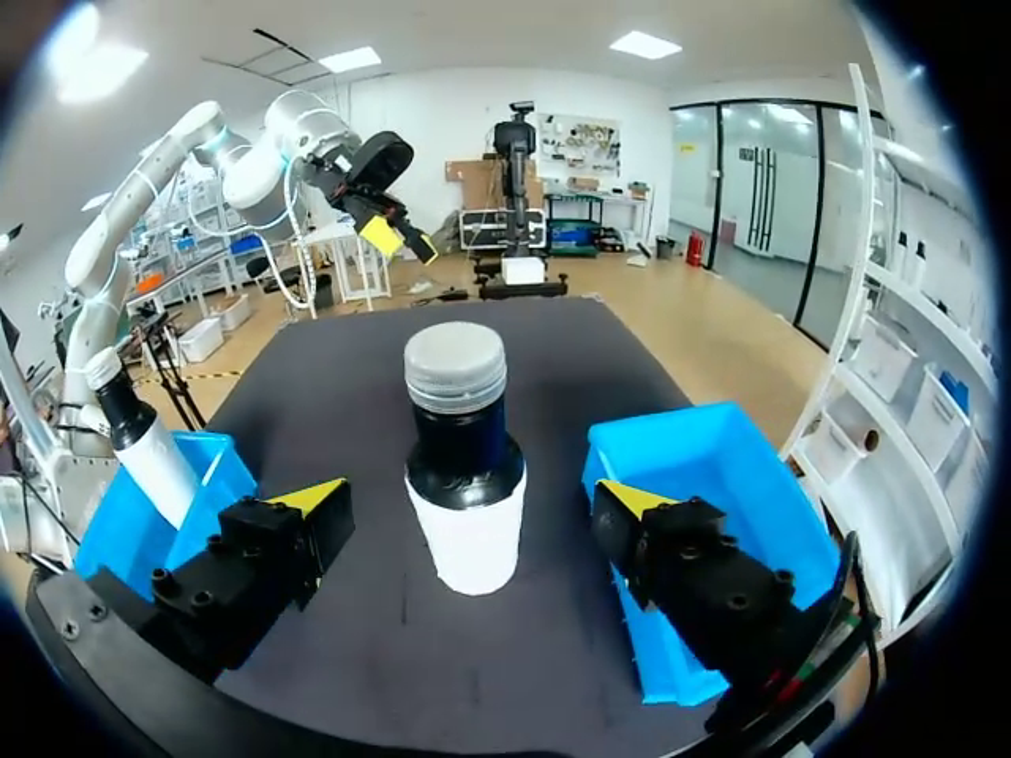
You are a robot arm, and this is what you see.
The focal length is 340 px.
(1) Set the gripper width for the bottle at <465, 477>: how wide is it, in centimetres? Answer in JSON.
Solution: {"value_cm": 5.5}
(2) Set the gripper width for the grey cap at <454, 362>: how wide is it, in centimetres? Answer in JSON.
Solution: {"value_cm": 3.8}
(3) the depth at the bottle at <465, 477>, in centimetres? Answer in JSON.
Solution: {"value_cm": 14.2}
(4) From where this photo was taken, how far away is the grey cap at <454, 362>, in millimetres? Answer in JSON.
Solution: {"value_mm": 120}
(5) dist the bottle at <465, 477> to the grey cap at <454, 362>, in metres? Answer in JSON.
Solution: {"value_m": 0.055}
